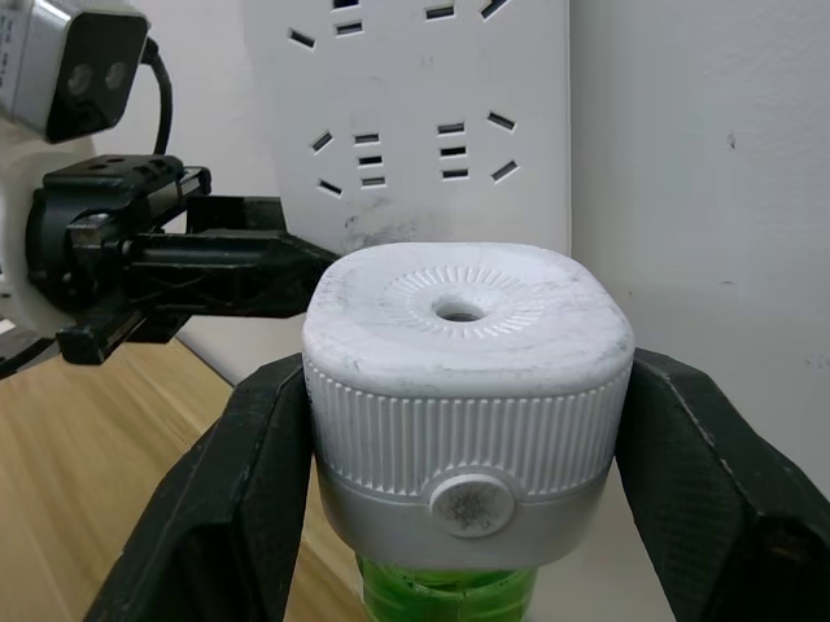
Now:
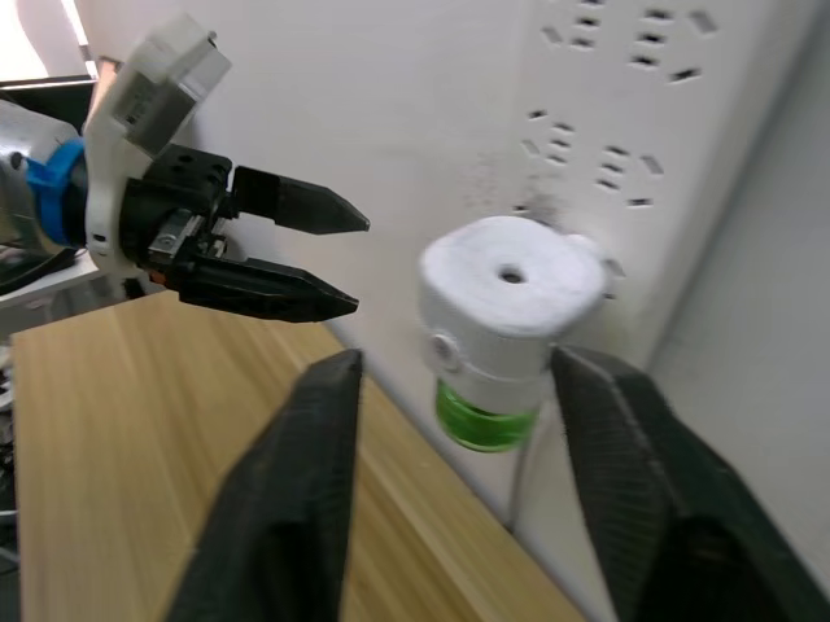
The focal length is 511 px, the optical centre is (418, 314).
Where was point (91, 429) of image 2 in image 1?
out of view
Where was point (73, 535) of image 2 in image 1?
out of view
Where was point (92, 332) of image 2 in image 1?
out of view
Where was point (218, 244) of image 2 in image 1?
moved
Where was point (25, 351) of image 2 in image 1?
out of view
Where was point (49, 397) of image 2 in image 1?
out of view
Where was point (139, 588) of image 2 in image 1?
out of view
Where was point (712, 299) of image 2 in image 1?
hidden
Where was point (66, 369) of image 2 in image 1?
out of view
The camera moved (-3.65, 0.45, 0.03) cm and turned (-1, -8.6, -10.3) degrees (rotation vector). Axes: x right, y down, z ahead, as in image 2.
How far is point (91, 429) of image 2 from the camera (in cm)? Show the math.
Same point in image 1: out of view, so can't triangulate
Depth ≈ 44.4 cm
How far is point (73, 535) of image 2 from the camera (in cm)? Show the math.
Same point in image 1: out of view, so can't triangulate
Depth ≈ 36.1 cm
